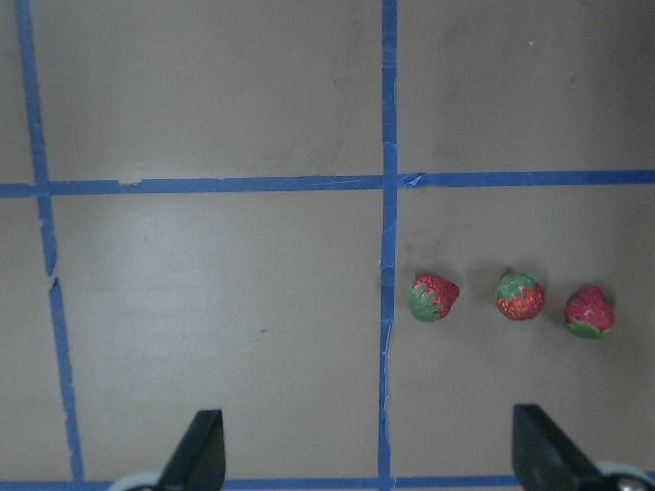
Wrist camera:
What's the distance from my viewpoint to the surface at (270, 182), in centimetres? around 33.1 cm
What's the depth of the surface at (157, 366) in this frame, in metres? around 0.359 m
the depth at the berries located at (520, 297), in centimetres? around 31.9 cm
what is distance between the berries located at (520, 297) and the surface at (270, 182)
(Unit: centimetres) around 18.7 cm
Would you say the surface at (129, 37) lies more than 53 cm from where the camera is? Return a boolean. false
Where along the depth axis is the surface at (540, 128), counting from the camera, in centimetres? around 32.3 cm
